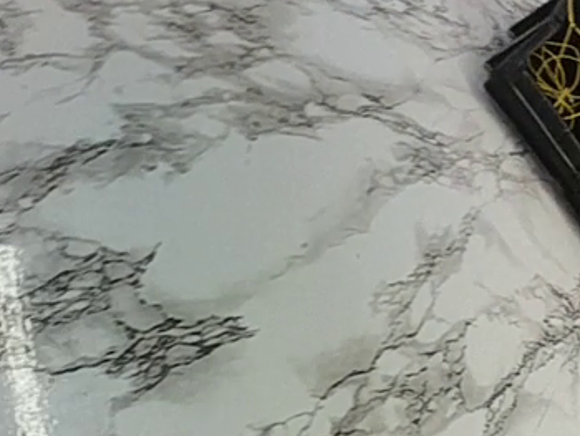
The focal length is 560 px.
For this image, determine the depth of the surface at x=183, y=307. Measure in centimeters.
Around 23.5 cm.
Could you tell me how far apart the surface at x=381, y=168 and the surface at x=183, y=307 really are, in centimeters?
Around 15.6 cm.
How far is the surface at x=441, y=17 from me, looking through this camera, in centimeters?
Around 44.3 cm.
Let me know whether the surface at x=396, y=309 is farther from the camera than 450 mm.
No.
